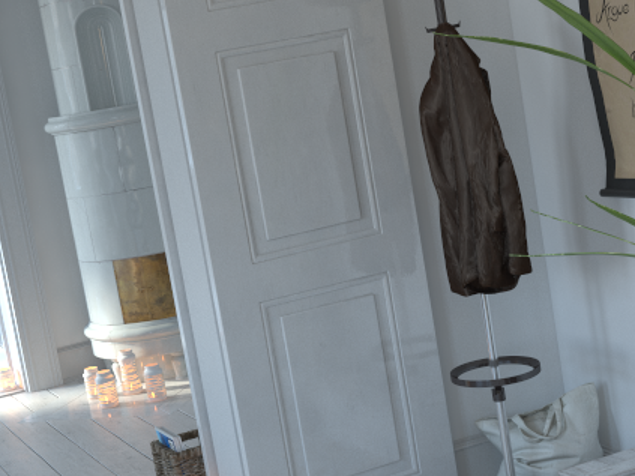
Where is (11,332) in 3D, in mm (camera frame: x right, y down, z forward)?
(-1561, 483, 6678)

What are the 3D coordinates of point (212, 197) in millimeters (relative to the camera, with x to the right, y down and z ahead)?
(-295, -113, 3717)

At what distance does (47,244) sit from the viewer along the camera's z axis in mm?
6672

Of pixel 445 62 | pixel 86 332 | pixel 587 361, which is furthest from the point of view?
pixel 86 332

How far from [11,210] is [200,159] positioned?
10.1ft

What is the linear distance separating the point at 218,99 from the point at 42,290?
3.18 m

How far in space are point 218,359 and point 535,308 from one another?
107 cm

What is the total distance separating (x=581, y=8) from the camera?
12.6ft

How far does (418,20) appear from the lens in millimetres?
4062

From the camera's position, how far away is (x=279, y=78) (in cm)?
379

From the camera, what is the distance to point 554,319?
433 cm

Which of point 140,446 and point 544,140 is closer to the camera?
point 544,140

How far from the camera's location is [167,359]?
21.1 ft

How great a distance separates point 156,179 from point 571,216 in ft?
4.14

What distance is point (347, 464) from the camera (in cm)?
395

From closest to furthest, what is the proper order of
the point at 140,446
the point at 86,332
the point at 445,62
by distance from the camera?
1. the point at 445,62
2. the point at 140,446
3. the point at 86,332

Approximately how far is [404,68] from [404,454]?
1.16 metres

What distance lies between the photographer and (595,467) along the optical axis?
3.71 meters

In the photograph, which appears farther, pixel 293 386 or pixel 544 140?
pixel 544 140

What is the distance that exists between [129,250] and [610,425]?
2779 millimetres

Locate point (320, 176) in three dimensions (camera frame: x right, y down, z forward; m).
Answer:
(0.01, -0.18, 3.86)

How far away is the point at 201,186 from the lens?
370 cm
